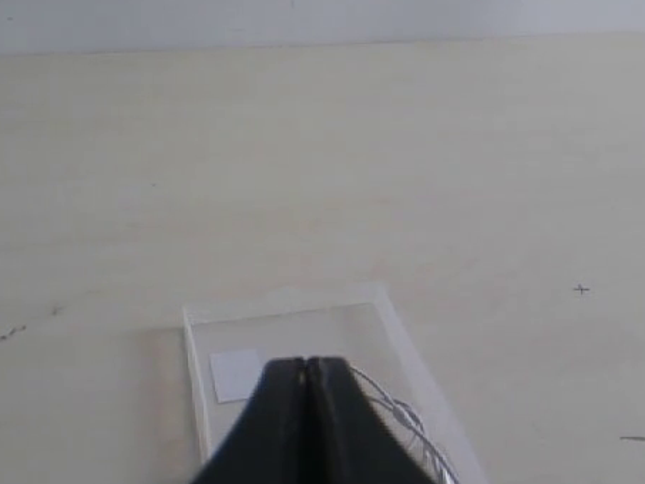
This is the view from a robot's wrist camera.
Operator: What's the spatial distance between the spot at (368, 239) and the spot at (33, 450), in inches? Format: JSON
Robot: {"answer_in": 9.0}
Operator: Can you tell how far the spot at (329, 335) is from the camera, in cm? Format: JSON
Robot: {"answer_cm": 37.5}
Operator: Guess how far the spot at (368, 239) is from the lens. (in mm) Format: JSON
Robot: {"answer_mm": 445}
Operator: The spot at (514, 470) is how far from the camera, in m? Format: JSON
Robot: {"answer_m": 0.321}
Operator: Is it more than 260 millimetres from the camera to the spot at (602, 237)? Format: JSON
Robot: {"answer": true}
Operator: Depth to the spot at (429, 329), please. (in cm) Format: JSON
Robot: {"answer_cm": 38.6}
